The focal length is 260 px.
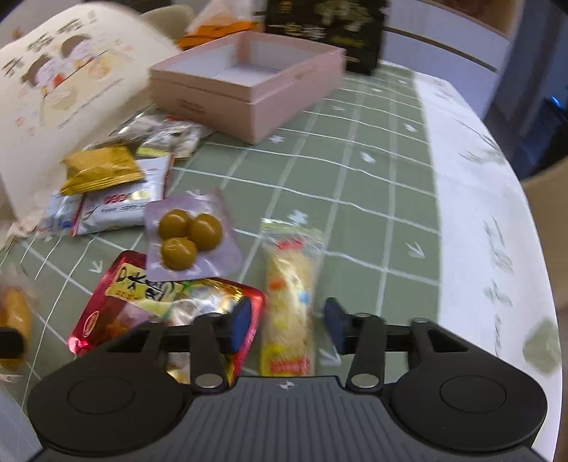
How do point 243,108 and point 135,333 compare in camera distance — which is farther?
point 243,108

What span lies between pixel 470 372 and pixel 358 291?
13.1 centimetres

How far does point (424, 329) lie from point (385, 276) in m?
0.115

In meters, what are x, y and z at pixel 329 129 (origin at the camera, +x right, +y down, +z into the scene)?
(0.050, -0.129, 0.289)

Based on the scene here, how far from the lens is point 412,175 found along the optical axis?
0.252 metres

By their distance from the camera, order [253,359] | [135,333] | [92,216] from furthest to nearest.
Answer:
[92,216] > [253,359] > [135,333]

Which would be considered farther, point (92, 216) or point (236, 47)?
point (236, 47)

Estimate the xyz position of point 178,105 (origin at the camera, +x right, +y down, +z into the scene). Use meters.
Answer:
(-0.143, -0.177, 0.295)

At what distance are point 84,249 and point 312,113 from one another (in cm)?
30.3

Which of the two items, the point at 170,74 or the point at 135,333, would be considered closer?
the point at 135,333

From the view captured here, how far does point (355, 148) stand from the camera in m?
0.270

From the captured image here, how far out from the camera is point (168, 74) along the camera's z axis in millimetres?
259

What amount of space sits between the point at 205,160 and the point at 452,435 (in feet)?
0.914

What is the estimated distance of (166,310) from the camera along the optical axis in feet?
0.515

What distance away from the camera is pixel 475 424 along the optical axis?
34mm

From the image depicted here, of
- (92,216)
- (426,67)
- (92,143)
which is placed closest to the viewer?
(92,216)

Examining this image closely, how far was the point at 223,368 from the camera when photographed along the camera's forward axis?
6.1 cm

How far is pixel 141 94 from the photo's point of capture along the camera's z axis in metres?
0.319

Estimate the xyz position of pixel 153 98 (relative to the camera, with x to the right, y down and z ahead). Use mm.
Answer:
(-200, -211, 318)

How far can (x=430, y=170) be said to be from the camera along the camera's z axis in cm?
25.8

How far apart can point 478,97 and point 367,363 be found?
1.464 meters

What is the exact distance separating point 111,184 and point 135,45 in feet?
0.954

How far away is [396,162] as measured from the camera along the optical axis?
0.857 ft
